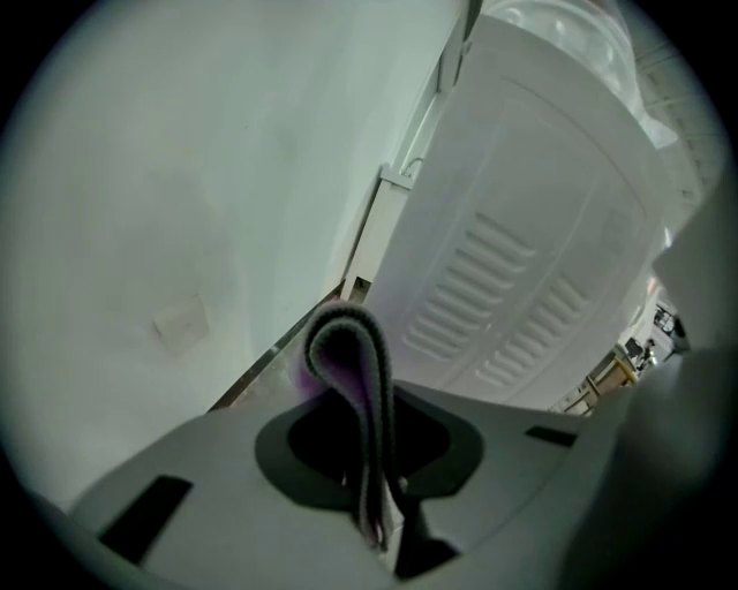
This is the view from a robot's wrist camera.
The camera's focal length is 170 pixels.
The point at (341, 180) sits 0.471 m from the camera.
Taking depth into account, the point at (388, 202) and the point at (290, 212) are 0.598 m apart.
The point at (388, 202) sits 0.796 m from the camera.
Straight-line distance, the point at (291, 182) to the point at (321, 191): 0.124 m.
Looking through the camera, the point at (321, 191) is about 0.409 m away.
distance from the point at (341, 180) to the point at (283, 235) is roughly 0.268 m
